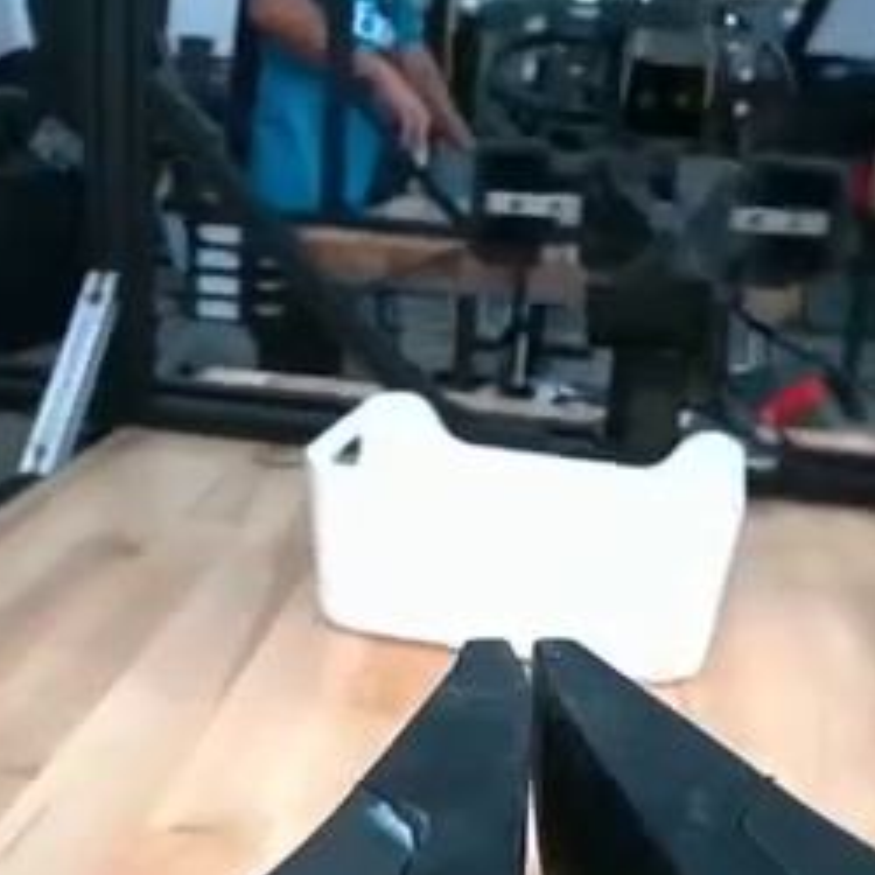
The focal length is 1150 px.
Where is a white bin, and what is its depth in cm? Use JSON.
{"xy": [484, 544], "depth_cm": 49.1}
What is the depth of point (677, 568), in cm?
47.5
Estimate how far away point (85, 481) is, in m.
0.69
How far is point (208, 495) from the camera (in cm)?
68.6
